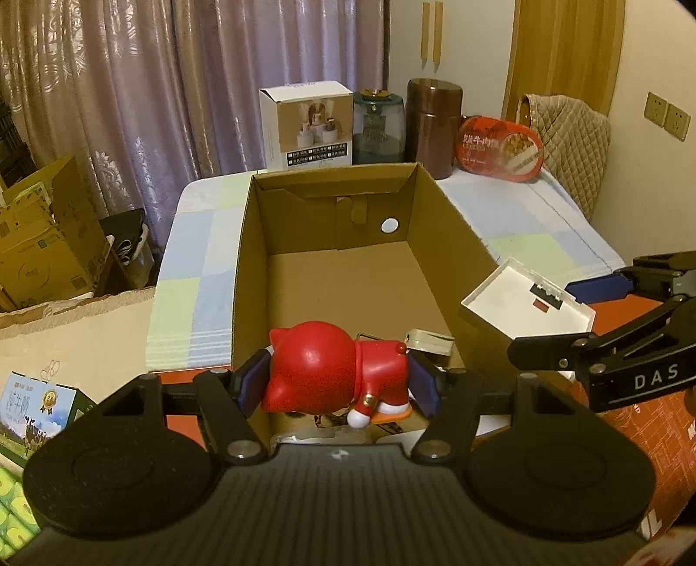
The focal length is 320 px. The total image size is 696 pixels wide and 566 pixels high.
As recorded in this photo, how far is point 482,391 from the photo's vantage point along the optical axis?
0.286ft

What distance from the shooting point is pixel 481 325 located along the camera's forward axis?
181 millimetres

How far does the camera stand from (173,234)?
49.6 cm

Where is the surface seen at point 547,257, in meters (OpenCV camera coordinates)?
(0.341, -0.033, 0.456)

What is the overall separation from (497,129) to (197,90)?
1129mm

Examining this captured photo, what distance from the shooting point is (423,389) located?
0.115 m

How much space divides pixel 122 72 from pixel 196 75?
371 mm

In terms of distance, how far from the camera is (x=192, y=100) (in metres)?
1.110

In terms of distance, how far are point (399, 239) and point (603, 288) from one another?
0.318 m

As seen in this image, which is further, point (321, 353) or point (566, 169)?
point (566, 169)

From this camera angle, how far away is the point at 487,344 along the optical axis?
27.5 cm

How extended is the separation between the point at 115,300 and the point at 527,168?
43.04 inches

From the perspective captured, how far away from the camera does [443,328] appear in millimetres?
365

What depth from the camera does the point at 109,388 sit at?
1.832ft

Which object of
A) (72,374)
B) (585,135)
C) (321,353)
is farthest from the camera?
(585,135)

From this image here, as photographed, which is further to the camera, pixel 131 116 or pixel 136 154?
pixel 136 154

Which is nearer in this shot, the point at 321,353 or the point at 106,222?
the point at 321,353

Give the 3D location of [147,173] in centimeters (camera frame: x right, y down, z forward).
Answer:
(-92.8, -49.7, 131.6)

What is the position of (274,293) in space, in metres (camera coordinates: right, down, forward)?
(-0.083, 0.021, 0.404)

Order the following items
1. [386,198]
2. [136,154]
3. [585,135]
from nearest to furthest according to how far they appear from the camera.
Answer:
[386,198] → [585,135] → [136,154]

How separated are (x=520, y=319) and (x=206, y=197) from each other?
0.571 metres

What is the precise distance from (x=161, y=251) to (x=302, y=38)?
127.6 centimetres

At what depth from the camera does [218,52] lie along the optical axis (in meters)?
1.024
